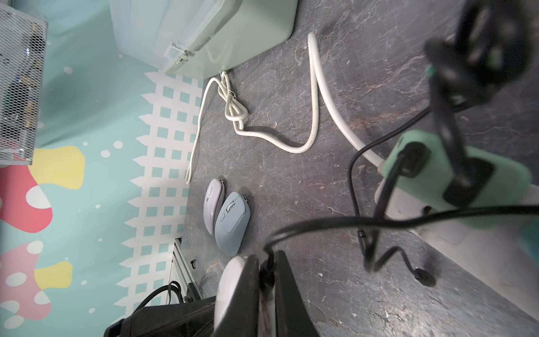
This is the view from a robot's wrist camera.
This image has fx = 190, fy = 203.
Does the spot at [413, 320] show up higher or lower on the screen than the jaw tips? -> Lower
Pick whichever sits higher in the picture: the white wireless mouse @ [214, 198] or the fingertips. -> The white wireless mouse @ [214, 198]
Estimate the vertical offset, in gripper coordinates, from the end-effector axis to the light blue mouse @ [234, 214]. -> 4.7 inches down
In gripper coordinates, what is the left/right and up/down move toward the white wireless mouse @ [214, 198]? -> 4.2 inches left; 5.8 inches down
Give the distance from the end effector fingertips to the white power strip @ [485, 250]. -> About 4.5 inches
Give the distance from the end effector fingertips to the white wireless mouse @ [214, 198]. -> About 12.3 inches
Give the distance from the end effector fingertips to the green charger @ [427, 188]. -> About 3.2 inches
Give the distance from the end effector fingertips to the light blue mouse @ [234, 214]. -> About 8.6 inches
